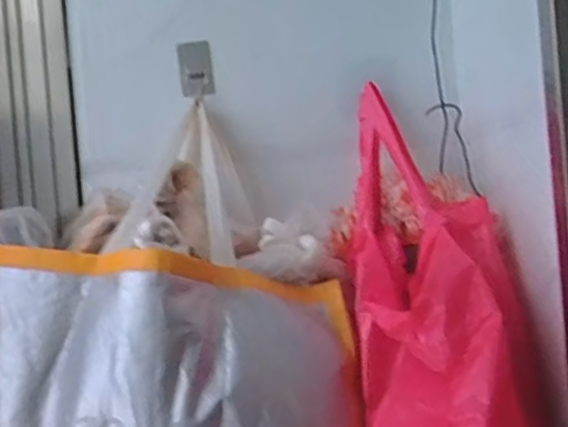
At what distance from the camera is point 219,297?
1.341 feet

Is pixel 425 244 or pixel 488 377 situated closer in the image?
pixel 488 377

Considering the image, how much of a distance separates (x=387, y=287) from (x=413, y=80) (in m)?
0.169

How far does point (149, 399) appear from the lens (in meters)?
0.371

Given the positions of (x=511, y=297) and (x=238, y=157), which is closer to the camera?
(x=511, y=297)

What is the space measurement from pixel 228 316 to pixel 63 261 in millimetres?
124

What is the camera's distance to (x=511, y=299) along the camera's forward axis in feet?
1.357

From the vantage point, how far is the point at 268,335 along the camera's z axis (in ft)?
1.362

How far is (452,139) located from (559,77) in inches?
4.97

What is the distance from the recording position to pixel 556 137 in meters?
0.355

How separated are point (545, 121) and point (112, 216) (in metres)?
0.323

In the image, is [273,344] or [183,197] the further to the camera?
[183,197]

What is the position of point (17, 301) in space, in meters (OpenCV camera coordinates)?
(-0.185, 0.061, 0.405)

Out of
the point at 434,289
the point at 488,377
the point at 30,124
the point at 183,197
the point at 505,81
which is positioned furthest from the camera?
the point at 30,124

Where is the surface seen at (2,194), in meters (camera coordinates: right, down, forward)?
(-0.257, -0.017, 0.533)

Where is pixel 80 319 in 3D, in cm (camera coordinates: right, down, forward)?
(-14.0, 7.3, 40.1)

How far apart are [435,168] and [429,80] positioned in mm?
74

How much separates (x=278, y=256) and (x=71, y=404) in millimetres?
178

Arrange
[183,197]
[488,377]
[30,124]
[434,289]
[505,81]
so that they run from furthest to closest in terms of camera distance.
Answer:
[30,124] > [183,197] > [505,81] > [434,289] > [488,377]

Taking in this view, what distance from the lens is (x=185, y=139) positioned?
506mm

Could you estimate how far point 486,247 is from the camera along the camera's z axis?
43.2 cm

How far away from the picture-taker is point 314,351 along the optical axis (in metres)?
0.425

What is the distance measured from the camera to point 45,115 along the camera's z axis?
53.3cm
